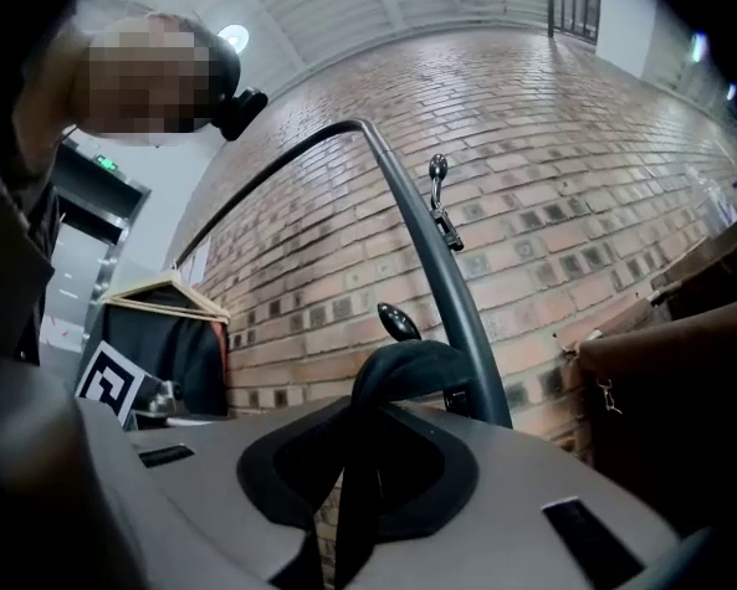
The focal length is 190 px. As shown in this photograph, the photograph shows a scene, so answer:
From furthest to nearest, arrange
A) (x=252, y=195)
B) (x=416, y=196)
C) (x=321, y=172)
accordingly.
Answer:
1. (x=252, y=195)
2. (x=321, y=172)
3. (x=416, y=196)

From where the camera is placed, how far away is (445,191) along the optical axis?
40.9 centimetres

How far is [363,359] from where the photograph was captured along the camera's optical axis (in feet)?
1.199

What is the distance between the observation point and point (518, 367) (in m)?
0.260

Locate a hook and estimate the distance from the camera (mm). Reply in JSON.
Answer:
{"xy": [397, 318], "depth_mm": 142}

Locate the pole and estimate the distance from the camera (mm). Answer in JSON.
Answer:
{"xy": [455, 288], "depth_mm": 120}

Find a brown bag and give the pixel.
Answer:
(677, 401)

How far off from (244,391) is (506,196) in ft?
2.853

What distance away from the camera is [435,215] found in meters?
0.147

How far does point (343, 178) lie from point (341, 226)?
0.209 m

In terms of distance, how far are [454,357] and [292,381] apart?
420 millimetres

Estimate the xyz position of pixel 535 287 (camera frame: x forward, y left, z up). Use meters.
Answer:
(0.284, -0.309, 0.014)

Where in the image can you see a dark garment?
[167,298]

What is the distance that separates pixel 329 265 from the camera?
46.9 centimetres

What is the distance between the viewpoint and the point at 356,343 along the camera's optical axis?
38.3 cm

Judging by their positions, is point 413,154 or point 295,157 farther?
point 413,154

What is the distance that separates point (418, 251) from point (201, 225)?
5.333 feet

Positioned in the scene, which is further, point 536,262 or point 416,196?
point 536,262

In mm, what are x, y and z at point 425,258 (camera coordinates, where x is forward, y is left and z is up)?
(137, -43, 27)

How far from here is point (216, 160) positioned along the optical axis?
1870mm

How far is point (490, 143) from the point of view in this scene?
1.324 ft
